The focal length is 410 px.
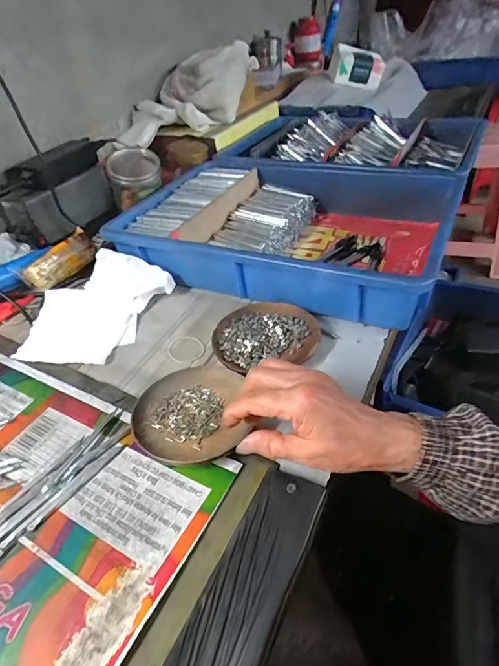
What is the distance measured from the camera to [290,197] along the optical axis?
648 mm

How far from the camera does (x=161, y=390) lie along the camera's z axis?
16.12 inches

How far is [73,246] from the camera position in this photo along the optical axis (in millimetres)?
609

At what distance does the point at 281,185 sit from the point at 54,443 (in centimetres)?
54.2

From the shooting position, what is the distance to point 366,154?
0.717m

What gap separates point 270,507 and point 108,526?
0.418ft

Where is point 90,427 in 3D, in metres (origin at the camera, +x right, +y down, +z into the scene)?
(-0.154, 0.091, 0.396)

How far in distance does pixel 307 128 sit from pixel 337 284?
49.1 cm

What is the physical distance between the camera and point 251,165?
2.367 ft

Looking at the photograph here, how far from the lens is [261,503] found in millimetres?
313

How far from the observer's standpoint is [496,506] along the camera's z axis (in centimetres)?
29.4

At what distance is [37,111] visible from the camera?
0.709 metres

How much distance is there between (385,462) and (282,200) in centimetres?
46.5

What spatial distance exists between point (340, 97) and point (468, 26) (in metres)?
0.389

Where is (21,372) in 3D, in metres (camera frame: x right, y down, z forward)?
(-0.260, 0.045, 0.469)

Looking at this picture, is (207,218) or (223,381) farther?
(207,218)

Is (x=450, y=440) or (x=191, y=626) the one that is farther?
(x=450, y=440)

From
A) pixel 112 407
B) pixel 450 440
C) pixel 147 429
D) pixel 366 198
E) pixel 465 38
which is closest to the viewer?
pixel 450 440

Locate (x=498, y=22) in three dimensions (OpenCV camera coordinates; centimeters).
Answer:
(63.1, -78.5, 103.9)

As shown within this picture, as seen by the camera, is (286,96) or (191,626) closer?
(191,626)

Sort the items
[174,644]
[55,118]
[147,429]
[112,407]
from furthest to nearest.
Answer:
[55,118]
[112,407]
[147,429]
[174,644]

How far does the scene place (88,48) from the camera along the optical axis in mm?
754

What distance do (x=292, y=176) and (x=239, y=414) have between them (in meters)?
0.489
